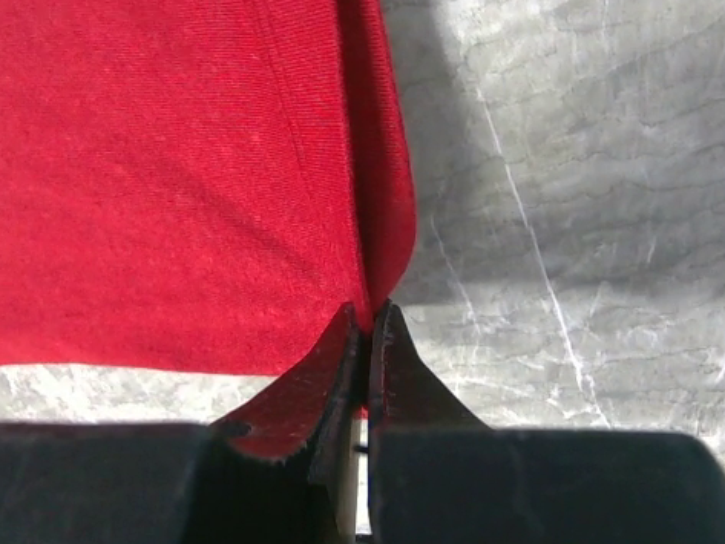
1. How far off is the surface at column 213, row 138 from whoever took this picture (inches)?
6.0
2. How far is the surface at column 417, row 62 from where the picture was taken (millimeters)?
128
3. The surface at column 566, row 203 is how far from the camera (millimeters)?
136
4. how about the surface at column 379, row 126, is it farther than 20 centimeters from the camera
no
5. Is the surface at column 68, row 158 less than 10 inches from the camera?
yes
